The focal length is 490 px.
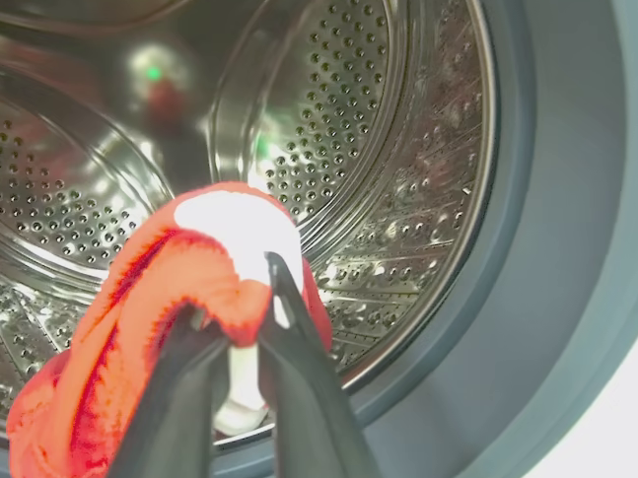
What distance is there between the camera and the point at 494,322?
0.588 feet

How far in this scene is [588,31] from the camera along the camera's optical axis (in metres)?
0.102

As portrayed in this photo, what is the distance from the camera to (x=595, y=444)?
18.0cm

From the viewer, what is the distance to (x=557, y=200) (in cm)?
14.2

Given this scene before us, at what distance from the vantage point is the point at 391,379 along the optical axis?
0.236 m

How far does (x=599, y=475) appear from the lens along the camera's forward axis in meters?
0.189

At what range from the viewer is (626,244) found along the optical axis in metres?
0.129

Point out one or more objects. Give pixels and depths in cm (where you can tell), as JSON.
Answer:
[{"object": "steel drum", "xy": [35, 141]}, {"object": "garment", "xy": [134, 317]}, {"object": "grey gasket", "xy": [598, 141], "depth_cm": 12.0}]

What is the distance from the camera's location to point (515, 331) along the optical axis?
6.73 inches

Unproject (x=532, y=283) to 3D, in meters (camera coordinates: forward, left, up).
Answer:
(0.161, -0.065, -0.013)
